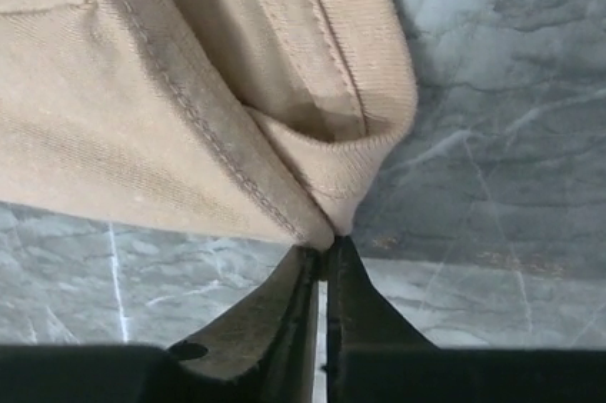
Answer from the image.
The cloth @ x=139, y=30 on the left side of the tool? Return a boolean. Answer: True
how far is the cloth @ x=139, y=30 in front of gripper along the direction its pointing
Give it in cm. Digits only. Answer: 0.9
